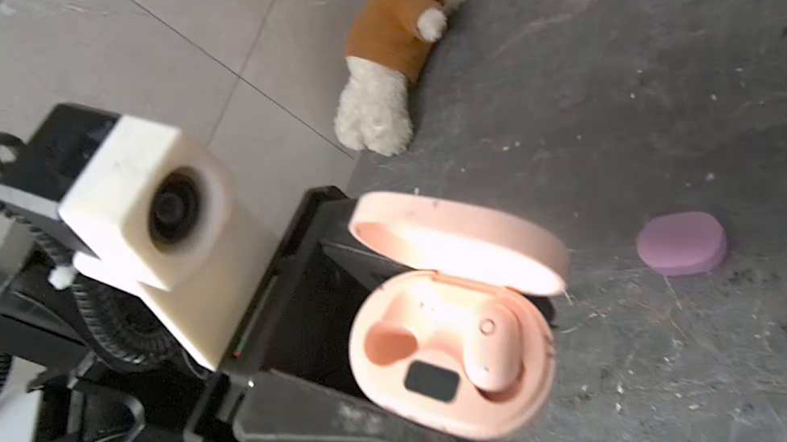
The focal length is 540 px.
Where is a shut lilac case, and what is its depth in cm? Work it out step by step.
Location: (681, 241)
Edge pixels: (678, 213), (685, 275)
Apparent span = √((685 − 678)² + (275 − 213)²) = 62 px
True span ≈ 4.4 cm
Distance = focal length × true span / apparent span = 540 × 4.4 / 62 = 38.3 cm
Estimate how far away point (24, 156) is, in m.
0.139
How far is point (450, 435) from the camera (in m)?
0.139
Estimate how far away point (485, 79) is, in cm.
65.0
